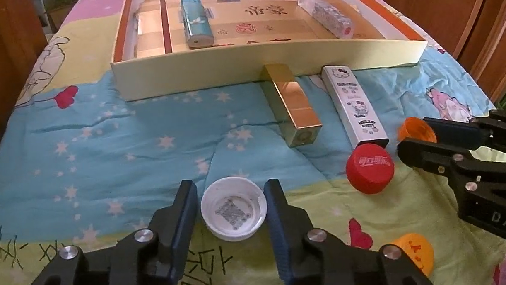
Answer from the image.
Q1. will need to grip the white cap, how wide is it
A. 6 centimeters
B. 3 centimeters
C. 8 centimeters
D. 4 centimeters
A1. B

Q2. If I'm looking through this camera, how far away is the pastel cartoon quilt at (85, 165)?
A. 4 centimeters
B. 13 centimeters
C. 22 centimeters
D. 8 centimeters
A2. B

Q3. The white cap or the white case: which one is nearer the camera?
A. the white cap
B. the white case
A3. A

